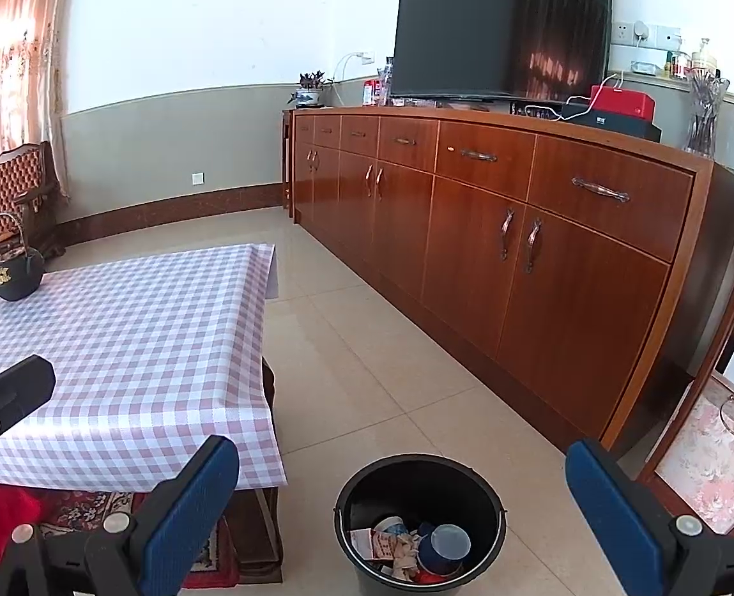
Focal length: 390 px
**What distance is there between the surface at (315, 568) and the surface at (651, 428)?
a) 215.3 cm
b) 101.9 cm**
b

**What distance is there between the surface at (444, 262) and the surface at (232, 465)?
a) 214.7 cm
b) 31.6 cm
c) 59.8 cm
d) 113.3 cm**
d

**What distance is there between the surface at (159, 191) and the surface at (607, 296)?
a) 289.5 cm
b) 436.1 cm
c) 192.1 cm
d) 657.0 cm**
a

**I'd like to know which is nearer the camera: the surface at (607, 296) or the surface at (232, 465).
a) the surface at (232, 465)
b) the surface at (607, 296)**
a

**How far into the scene is the surface at (444, 262), counting from the camera?
a) 201.3 cm
b) 41.6 cm
c) 70.4 cm
d) 119.0 cm**
d

**Less than 46 cm from the camera: is that where the surface at (315, 568) is?
a) No
b) Yes**
a

**In this image, which is closer: the surface at (622, 424) or the surface at (651, 428)?
a) the surface at (651, 428)
b) the surface at (622, 424)**
b

**Find the depth of the surface at (159, 191).
a) 409.9 cm
b) 257.3 cm**
b

